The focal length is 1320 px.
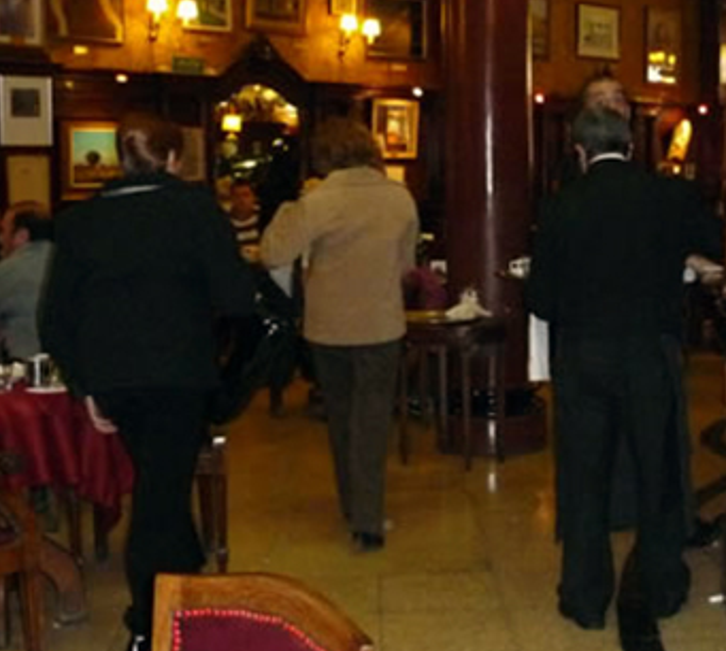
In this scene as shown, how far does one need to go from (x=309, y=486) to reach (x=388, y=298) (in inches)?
61.4

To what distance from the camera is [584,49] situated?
617 inches

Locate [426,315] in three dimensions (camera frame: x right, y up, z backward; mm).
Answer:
(334, 50, -6884)

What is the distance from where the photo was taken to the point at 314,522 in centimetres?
584

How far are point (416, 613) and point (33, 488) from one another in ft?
4.84

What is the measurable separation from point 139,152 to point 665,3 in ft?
46.7

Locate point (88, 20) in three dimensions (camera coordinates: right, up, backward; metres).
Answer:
(-2.25, 2.51, -10.93)

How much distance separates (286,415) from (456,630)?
408 centimetres

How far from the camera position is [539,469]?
6.78m

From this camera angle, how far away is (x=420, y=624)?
4.51 meters

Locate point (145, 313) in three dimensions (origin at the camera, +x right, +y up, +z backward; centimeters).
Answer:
(-62, 3, -379)

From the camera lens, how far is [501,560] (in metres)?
5.20

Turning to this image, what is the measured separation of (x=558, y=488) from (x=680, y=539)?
467 mm

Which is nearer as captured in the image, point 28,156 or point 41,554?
point 41,554

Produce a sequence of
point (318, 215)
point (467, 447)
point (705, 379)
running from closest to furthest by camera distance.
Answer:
point (318, 215)
point (467, 447)
point (705, 379)

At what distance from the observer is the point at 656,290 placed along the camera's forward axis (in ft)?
14.0

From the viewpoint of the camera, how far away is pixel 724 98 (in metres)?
4.42

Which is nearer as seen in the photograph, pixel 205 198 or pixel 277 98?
pixel 205 198

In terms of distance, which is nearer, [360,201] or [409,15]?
[360,201]

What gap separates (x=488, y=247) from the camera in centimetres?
731

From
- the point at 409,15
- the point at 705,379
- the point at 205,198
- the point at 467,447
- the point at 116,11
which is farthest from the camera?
the point at 409,15

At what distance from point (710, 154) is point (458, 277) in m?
11.1

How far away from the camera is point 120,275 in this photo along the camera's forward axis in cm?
380
